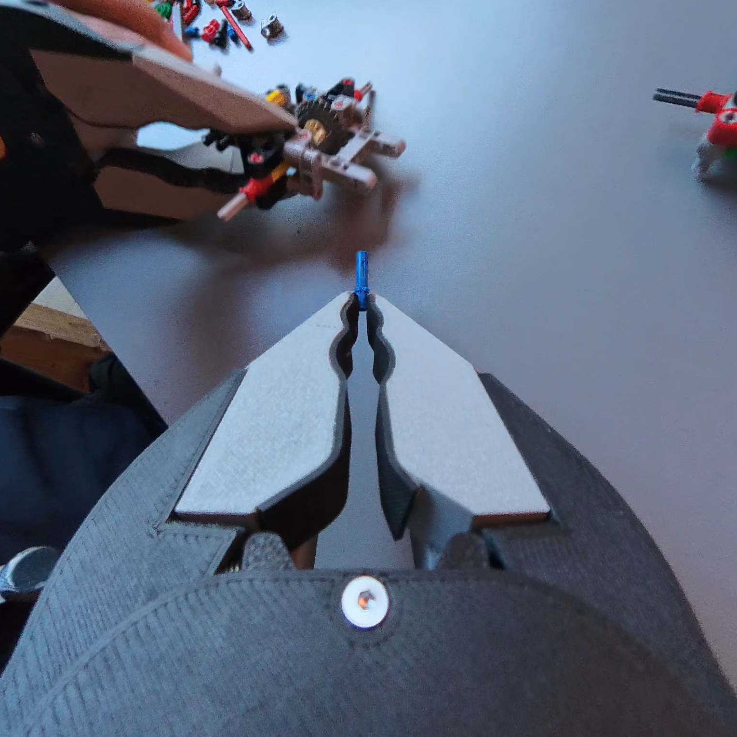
Question: Which of these two is further from the camera: point column 404, row 129, point column 394, row 345? Answer in a sentence.
Answer: That's point column 404, row 129.

Question: How far would I have to move to get from point column 404, row 129 to point column 231, row 90 in a straight line? Use mm. Tell me briefly.
Answer: Somewhere around 93mm.

Question: What depth would a depth sensor at the camera report for point column 190, row 88? Use mm. Tell me briefly.
Answer: Roughly 144mm from the viewpoint.

Question: What's the depth to point column 187, row 104? Use mm. Tell me briefly.
Answer: About 147mm from the camera.

Question: Give me the depth of point column 142, row 119. Use mm. Tell me briefly.
Answer: Around 154mm.

Question: Is the camera more than 110mm away from point column 635, row 11? Write 1 for yes and 0 for no.
Answer: 1

